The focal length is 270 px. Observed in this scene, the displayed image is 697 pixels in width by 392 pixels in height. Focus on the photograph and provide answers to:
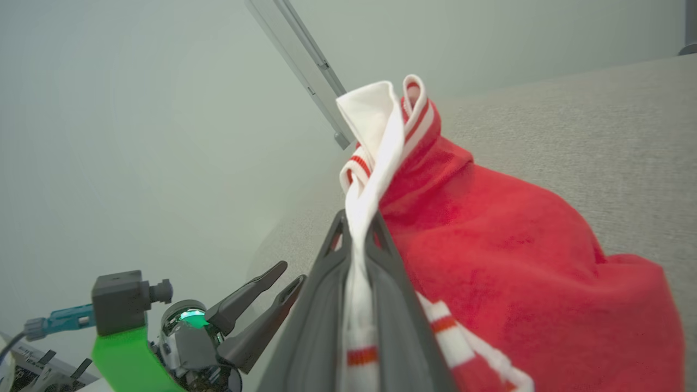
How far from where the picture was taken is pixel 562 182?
25.1cm

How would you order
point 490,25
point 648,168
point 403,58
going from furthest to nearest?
point 403,58 > point 490,25 > point 648,168

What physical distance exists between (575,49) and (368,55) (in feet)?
1.71

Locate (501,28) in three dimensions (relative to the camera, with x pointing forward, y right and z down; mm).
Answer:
(552, 323, -355)

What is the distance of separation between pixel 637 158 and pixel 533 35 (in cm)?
43.7

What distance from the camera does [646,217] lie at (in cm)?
18.7

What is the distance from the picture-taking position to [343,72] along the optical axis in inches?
36.69

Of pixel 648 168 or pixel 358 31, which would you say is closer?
pixel 648 168

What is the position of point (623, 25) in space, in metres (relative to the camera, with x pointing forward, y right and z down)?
(0.422, 0.468, -0.291)

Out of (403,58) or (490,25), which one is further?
(403,58)

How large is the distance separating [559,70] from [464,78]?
206 mm

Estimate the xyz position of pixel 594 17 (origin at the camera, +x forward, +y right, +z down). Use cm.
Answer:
(44.0, 43.1, -31.4)

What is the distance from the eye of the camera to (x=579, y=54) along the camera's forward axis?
496 millimetres

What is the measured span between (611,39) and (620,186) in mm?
428

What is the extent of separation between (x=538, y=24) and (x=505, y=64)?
103 mm

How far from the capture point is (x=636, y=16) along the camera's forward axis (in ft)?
1.32

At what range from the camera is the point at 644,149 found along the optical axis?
224mm

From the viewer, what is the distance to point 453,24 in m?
0.61

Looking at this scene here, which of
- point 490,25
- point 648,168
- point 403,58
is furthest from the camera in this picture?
point 403,58

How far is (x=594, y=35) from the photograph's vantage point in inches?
18.09

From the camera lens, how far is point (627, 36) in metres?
0.43

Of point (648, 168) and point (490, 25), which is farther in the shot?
point (490, 25)

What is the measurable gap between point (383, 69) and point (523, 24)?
393 mm
